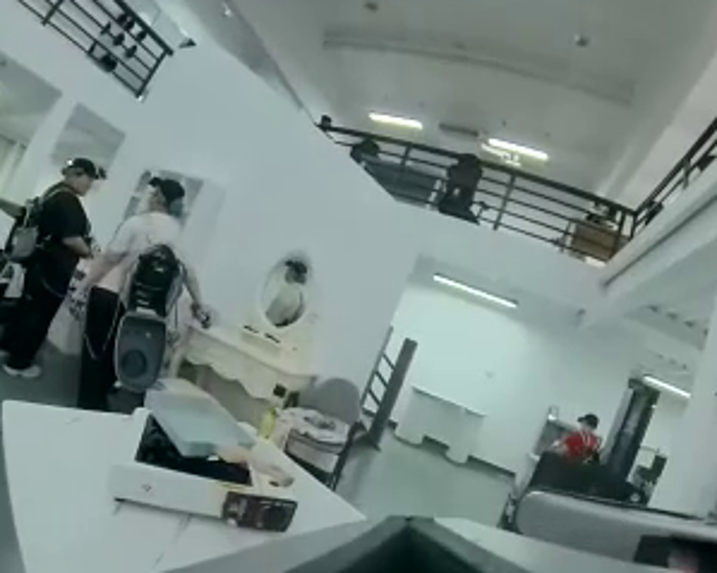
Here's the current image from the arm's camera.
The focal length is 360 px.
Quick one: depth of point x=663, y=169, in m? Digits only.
3.99

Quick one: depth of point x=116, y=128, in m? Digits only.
3.95

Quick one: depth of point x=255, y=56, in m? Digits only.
6.23

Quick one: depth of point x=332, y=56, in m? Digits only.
7.10

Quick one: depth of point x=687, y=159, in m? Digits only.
2.46

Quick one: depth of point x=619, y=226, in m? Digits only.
3.71

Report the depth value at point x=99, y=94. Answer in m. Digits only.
3.64

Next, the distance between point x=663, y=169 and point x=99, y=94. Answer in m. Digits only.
7.12

